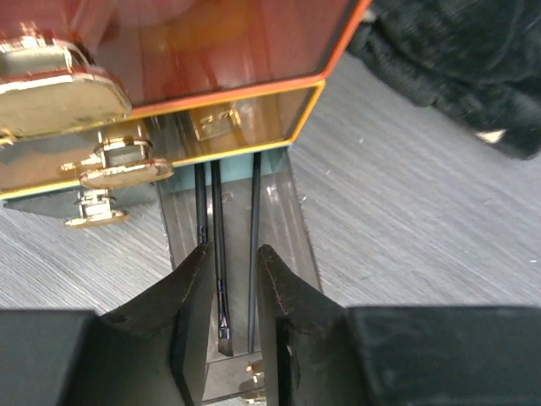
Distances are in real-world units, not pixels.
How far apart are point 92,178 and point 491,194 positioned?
0.281 meters

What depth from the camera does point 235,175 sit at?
0.270 metres

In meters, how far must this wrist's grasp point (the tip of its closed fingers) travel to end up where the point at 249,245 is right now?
0.118

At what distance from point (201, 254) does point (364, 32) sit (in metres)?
0.222

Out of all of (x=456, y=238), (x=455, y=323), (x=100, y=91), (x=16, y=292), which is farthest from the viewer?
(x=456, y=238)

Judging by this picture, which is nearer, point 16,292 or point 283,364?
point 283,364

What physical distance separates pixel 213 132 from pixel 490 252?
0.232 meters

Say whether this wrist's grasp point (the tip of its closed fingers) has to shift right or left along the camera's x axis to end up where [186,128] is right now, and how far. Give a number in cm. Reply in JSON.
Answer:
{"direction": "left", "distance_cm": 2.2}

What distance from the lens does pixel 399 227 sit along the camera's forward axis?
11.00 inches

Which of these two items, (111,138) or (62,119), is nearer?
(62,119)

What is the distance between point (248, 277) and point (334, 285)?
0.204 feet

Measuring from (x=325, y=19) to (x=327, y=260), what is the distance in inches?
7.60

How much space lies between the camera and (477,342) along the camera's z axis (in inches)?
1.35

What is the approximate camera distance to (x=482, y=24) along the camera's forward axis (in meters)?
0.225

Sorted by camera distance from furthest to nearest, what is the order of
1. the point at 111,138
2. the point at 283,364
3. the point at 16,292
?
the point at 16,292 → the point at 111,138 → the point at 283,364

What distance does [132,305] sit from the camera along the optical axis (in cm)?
8.1

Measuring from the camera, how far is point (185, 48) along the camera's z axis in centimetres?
10.0

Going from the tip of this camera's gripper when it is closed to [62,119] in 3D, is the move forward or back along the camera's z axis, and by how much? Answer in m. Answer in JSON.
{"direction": "back", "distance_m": 0.058}

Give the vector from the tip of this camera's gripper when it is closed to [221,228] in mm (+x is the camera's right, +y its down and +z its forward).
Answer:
(-20, -1, 114)

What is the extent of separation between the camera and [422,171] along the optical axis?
0.942 feet

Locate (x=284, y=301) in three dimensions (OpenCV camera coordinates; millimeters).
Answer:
(3, 23, 86)

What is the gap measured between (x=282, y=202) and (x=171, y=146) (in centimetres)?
11.9

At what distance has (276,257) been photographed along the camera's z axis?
12.5 cm

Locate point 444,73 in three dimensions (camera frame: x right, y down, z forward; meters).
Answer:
(0.118, -0.089, 0.260)

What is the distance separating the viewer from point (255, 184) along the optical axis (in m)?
0.269

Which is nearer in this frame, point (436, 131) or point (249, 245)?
point (249, 245)

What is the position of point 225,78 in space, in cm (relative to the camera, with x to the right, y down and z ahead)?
(-1.5, -4.2, 12.1)
